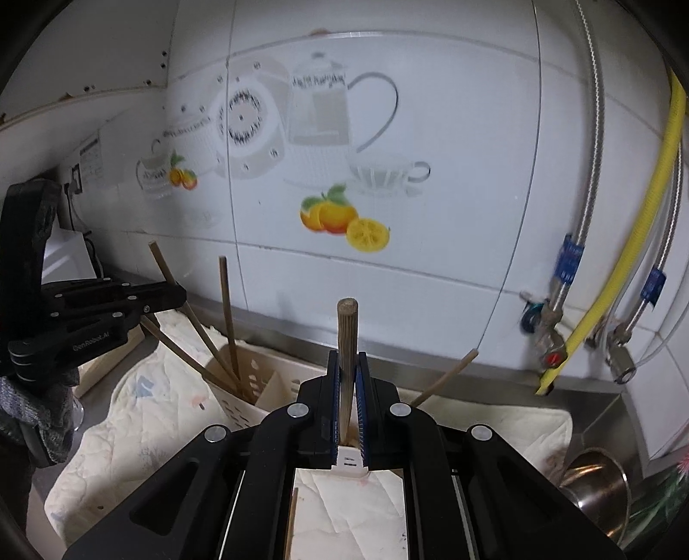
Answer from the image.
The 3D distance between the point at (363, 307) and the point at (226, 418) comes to 26.4cm.
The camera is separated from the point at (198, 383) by 37.9cm.
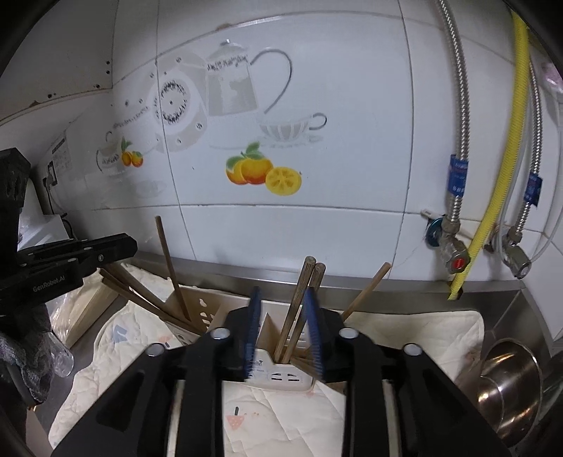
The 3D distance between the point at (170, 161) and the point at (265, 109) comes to 16.6cm.
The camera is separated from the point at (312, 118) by 21.1cm.
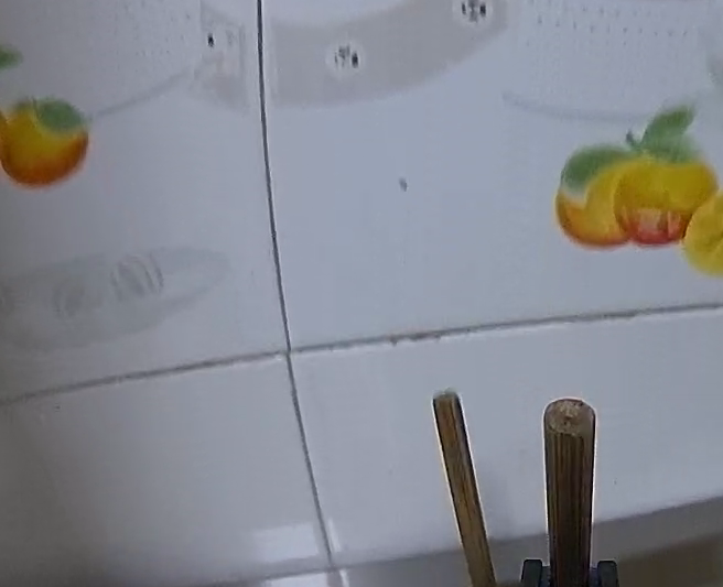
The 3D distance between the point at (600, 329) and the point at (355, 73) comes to 13.6cm.
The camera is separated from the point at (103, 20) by 19.8cm.
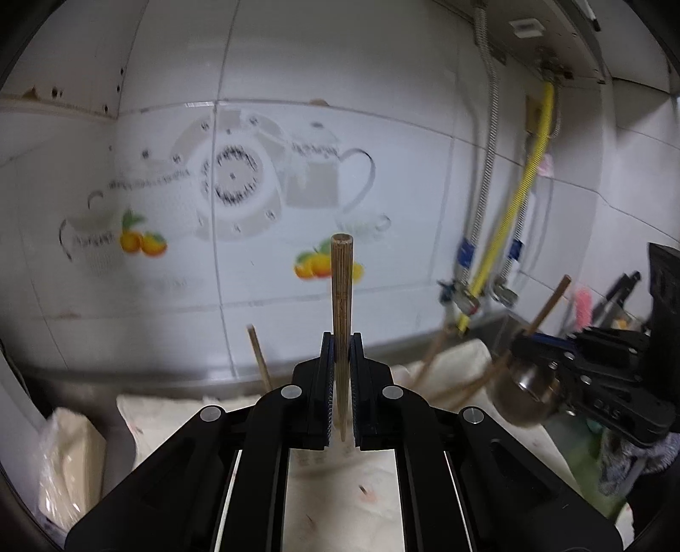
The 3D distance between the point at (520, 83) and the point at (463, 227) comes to 36.7cm.
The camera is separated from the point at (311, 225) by 31.6cm.
